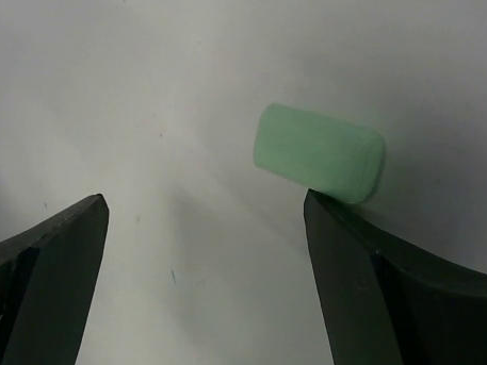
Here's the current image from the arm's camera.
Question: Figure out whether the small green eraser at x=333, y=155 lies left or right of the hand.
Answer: My answer: right.

